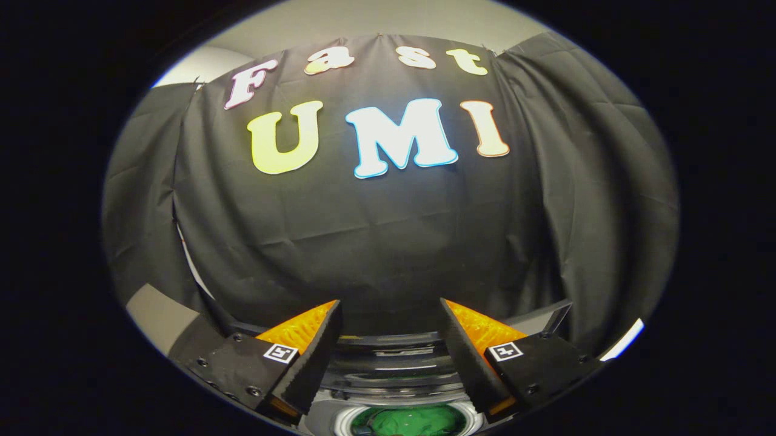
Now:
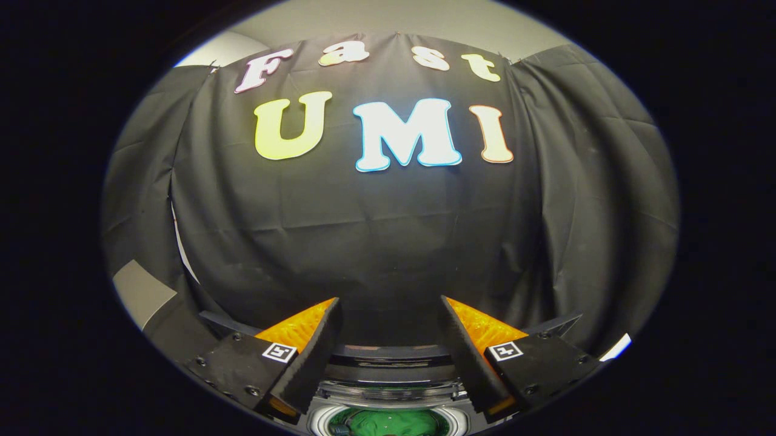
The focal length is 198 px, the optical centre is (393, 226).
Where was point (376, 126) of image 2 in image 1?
[370, 132]
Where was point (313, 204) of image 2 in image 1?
[317, 214]
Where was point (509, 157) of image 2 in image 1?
[505, 150]
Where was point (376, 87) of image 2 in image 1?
[366, 92]
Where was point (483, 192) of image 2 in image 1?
[482, 188]
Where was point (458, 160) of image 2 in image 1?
[455, 158]
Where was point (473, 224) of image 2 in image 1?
[476, 220]
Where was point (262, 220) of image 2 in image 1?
[268, 234]
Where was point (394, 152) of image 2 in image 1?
[391, 156]
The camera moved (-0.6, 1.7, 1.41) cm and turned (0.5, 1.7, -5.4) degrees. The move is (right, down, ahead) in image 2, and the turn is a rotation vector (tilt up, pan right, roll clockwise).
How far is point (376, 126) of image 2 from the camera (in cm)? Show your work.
In image 1: (370, 132)
Lens distortion: too large to triangulate
Estimated depth ≈ 60.1 cm
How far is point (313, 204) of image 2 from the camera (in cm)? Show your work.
In image 1: (317, 214)
Lens distortion: small
With the camera's turn undone = (317, 214) rotated by (-0.5, -1.7, 5.4) degrees = (312, 208)
Disparity in y = 208 - 204 = 4 px, too small to triangulate
Estimated depth ≈ 62.8 cm
